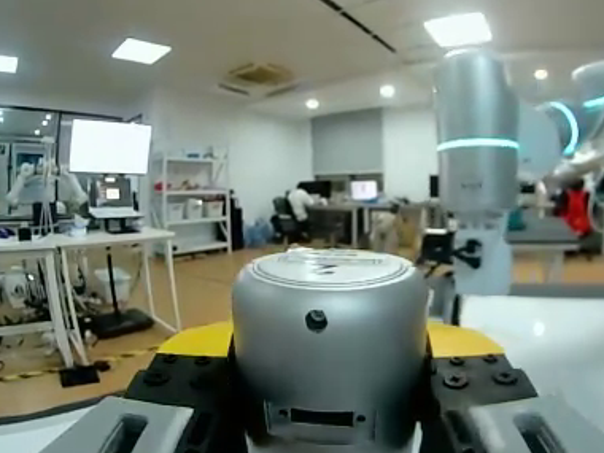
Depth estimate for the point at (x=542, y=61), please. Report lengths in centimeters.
290.9 cm
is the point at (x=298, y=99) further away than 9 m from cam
Nope
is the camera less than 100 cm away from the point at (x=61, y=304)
Nope
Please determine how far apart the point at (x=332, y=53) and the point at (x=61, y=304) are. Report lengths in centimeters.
369.0 cm
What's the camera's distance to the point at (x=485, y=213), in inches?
12.9 in
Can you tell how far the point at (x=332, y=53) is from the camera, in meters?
3.573 m
